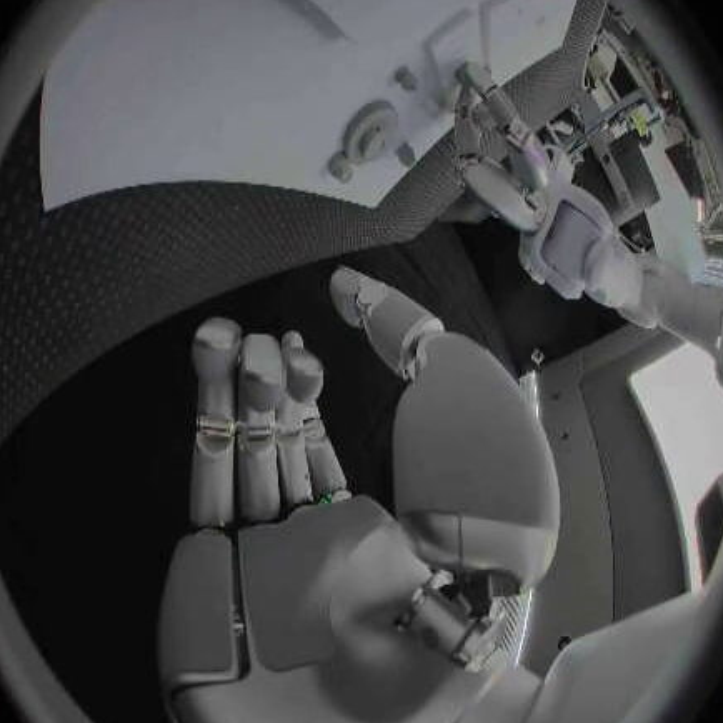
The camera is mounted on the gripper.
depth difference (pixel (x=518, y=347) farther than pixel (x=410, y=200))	1.99 metres
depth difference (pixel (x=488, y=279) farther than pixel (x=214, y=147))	2.23 metres
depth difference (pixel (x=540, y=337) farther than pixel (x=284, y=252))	1.89 metres
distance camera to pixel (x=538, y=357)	2.25 metres
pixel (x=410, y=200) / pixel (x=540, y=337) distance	2.69 metres
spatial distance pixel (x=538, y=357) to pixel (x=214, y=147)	3.12 metres
